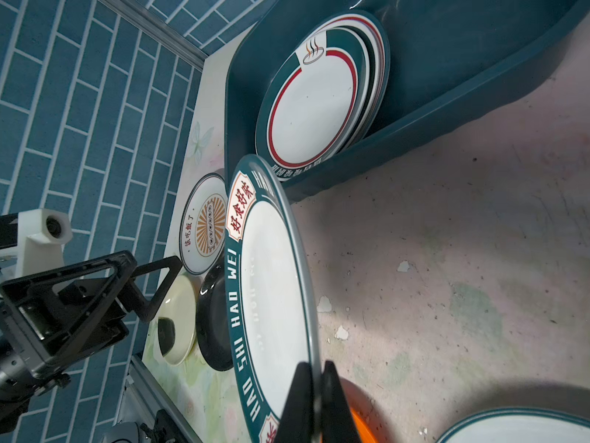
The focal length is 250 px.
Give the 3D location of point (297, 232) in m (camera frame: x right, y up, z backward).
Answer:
(0.001, -0.004, -0.104)

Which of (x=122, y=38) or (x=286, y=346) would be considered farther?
(x=122, y=38)

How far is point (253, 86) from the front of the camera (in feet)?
1.308

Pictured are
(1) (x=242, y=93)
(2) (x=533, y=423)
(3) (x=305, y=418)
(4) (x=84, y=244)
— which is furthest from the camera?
(4) (x=84, y=244)

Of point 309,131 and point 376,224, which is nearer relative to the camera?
point 376,224

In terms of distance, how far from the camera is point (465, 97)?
161 mm

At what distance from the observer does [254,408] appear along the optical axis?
0.171 m

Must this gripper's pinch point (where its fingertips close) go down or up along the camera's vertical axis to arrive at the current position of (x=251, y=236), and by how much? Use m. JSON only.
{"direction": "up", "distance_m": 0.042}

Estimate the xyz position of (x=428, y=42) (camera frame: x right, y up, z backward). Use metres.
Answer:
(0.139, 0.173, -0.256)

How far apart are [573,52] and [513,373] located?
22.8 cm

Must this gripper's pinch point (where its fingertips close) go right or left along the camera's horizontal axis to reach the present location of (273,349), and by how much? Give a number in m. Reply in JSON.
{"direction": "left", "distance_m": 0.019}

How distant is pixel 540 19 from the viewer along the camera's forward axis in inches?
7.47

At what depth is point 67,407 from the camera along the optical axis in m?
0.554

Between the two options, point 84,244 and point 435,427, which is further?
point 84,244

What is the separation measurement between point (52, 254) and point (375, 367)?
320mm

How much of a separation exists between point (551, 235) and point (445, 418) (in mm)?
154

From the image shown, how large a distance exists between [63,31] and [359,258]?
0.703m

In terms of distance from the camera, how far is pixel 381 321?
9.24 inches

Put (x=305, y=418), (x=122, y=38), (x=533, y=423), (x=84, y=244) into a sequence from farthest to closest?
1. (x=122, y=38)
2. (x=84, y=244)
3. (x=533, y=423)
4. (x=305, y=418)

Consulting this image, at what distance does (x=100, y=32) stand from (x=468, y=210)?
0.764m

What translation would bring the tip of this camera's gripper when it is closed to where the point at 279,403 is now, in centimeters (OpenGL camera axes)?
(-1.5, -4.8, -5.4)

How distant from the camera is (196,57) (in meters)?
0.691

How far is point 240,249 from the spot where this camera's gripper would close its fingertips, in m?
0.142

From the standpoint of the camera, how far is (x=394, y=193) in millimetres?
252

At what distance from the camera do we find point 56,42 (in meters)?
0.530

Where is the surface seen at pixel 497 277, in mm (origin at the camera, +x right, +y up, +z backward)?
(157, -40, -180)

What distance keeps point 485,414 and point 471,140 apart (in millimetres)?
201
